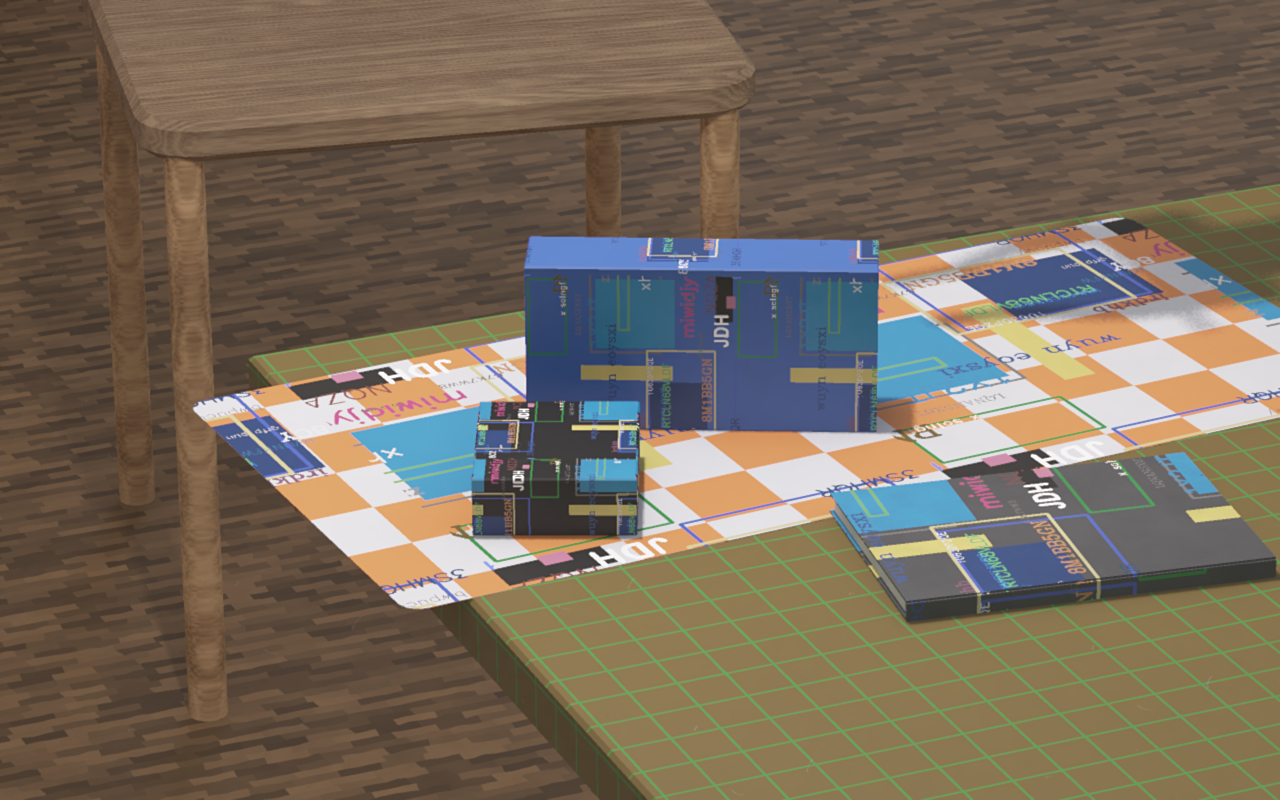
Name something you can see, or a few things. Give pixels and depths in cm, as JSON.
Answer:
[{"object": "book", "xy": [1049, 536], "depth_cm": 224.0}]

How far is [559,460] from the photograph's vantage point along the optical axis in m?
2.27

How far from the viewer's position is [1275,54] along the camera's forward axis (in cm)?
482.8

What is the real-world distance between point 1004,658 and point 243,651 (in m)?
1.56

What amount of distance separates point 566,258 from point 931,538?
24.2cm

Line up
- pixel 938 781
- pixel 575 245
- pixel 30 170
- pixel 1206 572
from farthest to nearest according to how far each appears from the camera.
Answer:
pixel 30 170
pixel 575 245
pixel 1206 572
pixel 938 781

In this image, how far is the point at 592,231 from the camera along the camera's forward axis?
3.88 m

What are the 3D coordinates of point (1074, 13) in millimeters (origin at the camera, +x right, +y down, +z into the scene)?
(437, -389, 4942)

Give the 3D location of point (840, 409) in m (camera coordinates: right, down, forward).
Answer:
(0.097, 0.005, 2.367)

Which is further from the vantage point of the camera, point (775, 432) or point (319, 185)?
point (319, 185)

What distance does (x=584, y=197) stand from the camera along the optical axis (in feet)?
14.71

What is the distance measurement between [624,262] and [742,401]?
8.9cm

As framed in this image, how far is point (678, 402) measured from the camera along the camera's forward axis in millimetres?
2369

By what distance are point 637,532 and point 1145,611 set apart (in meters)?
0.24

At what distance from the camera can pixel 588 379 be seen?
7.763 feet

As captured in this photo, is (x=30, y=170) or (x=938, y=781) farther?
(x=30, y=170)

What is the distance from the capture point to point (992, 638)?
216.8 centimetres

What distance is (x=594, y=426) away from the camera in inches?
90.88
